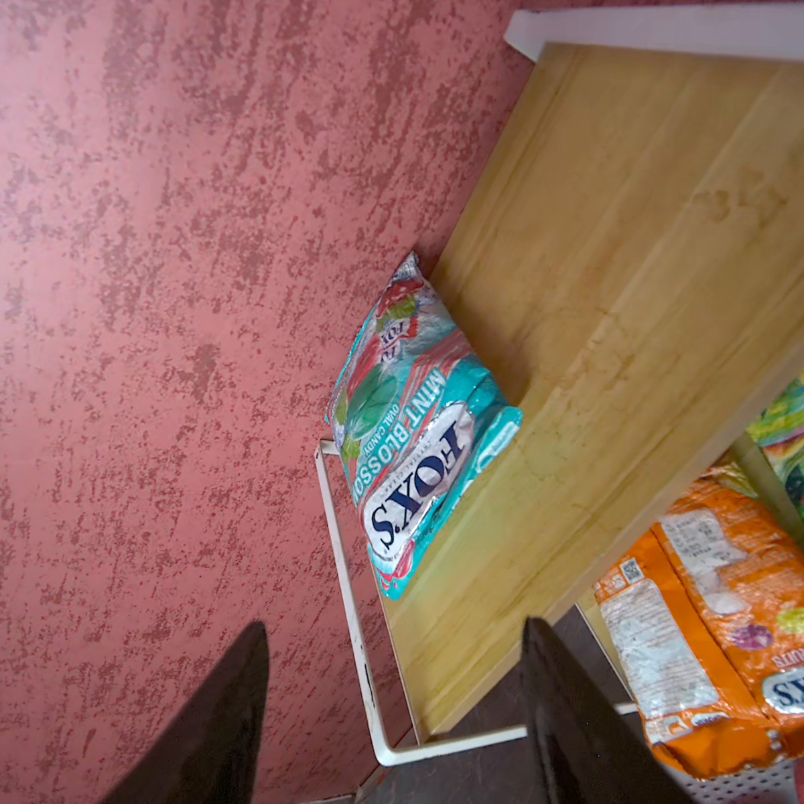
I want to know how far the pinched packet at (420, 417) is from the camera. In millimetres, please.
237
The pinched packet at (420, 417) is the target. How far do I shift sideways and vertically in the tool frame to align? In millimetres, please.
right 19 / down 31
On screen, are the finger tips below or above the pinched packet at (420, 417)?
below
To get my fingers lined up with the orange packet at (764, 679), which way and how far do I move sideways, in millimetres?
right 192
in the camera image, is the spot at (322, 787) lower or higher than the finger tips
lower
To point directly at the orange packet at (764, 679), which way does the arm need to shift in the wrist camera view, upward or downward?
down
